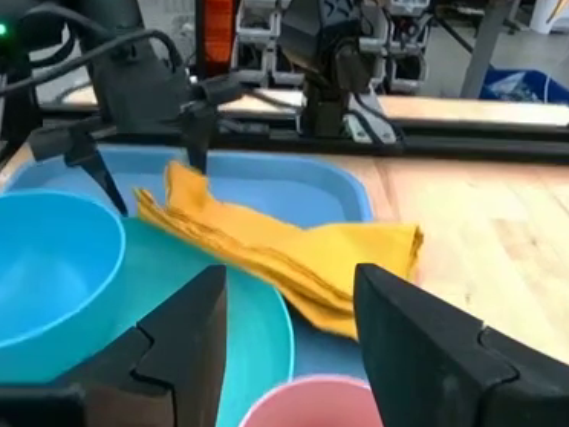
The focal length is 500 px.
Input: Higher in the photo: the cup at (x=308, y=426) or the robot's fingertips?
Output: the robot's fingertips
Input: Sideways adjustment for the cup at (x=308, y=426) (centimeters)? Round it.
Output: right: 2 cm
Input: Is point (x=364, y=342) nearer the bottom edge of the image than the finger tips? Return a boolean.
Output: true
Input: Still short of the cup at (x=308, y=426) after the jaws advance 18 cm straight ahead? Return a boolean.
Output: false
